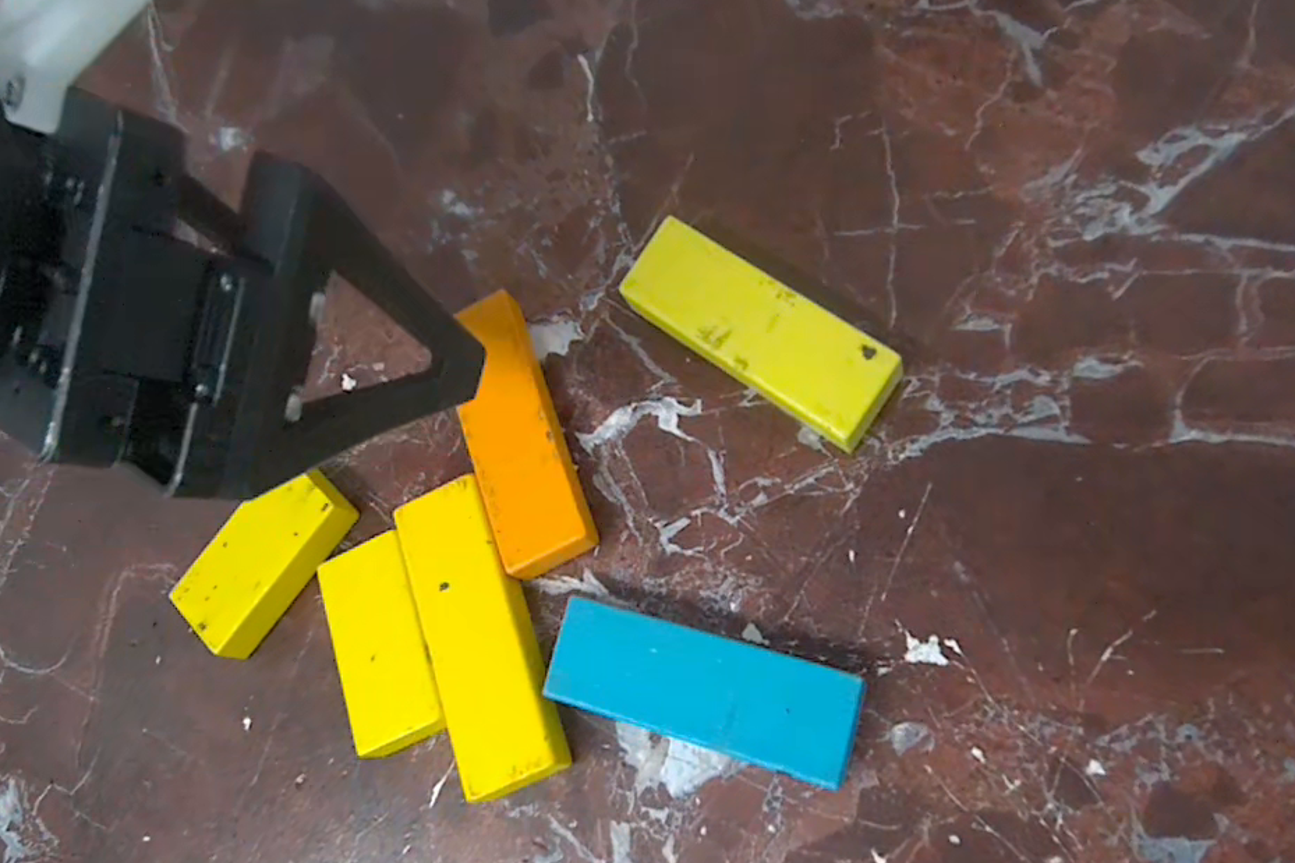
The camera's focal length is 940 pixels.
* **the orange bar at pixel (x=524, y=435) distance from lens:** 30cm
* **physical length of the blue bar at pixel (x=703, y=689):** 9cm
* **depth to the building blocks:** 29cm
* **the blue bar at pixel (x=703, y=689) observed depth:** 27cm
